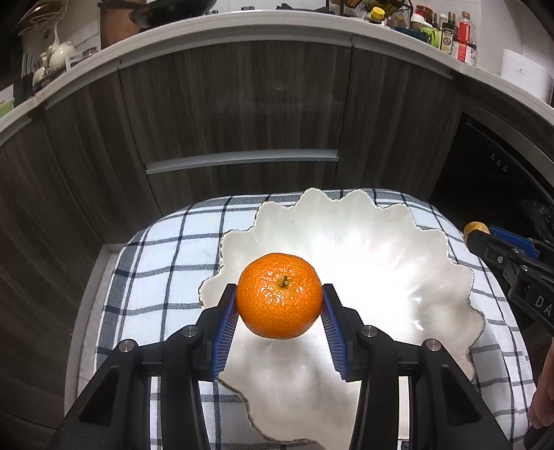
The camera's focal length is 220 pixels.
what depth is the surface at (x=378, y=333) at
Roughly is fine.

approximately 7 cm

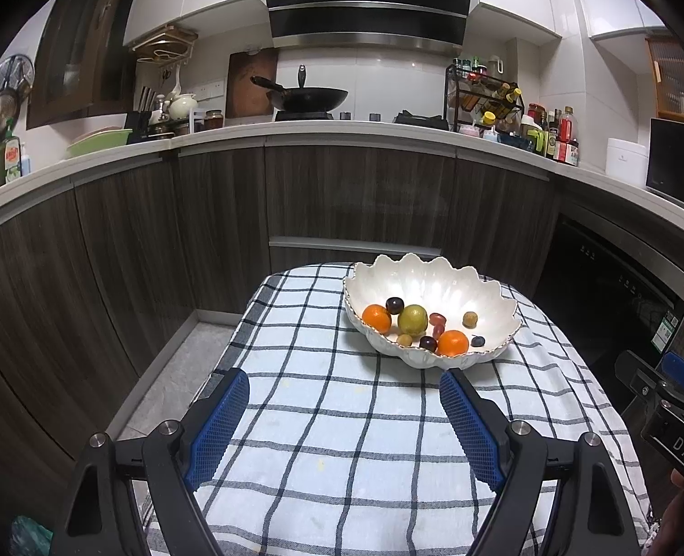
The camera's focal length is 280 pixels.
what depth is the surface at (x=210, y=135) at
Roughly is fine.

approximately 75 cm

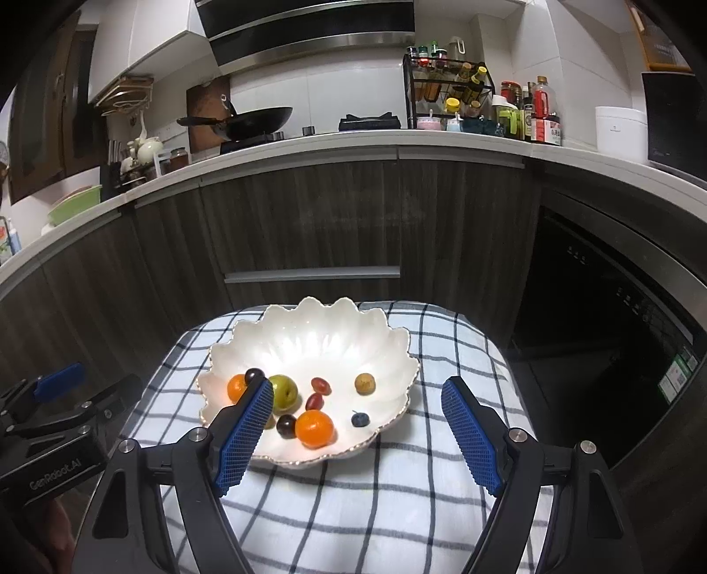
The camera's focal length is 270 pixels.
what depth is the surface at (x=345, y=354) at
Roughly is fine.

approximately 42 cm

